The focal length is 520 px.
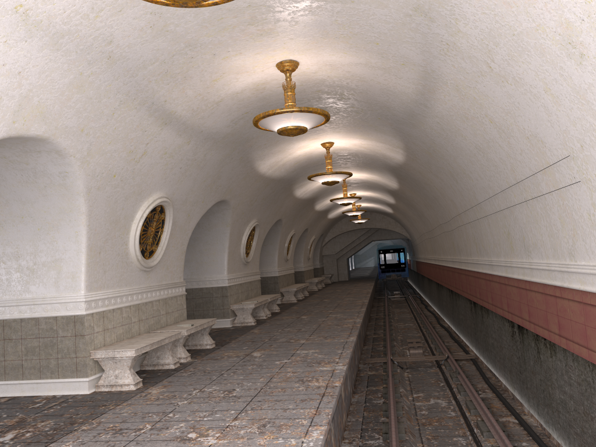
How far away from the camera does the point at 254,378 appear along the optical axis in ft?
21.6

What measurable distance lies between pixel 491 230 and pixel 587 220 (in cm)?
399

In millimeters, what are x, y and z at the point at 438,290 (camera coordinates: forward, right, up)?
(19643, 5349, -2536)

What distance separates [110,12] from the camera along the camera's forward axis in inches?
178

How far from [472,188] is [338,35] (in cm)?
403

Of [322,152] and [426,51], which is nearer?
[426,51]

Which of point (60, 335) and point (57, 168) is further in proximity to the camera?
point (60, 335)

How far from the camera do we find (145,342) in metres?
6.93

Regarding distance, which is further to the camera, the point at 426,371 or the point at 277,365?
the point at 426,371

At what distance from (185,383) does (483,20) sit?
5.25 metres

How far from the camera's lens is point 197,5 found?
353cm

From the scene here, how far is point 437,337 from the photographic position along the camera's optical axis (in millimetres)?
13529

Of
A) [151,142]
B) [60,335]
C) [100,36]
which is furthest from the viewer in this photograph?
[151,142]

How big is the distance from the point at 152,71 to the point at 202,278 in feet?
24.5

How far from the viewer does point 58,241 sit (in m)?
6.51

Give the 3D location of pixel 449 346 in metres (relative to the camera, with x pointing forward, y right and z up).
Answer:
(13.34, 3.90, -3.17)

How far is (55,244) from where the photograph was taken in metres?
6.53

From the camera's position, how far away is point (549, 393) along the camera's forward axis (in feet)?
21.7

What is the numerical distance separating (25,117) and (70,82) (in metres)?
0.53

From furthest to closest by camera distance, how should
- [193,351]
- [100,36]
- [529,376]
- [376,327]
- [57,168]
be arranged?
1. [376,327]
2. [193,351]
3. [529,376]
4. [57,168]
5. [100,36]

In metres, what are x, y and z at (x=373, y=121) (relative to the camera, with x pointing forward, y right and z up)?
(9.27, 1.36, 1.82)

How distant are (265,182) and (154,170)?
5220mm

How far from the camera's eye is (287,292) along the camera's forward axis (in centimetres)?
1833
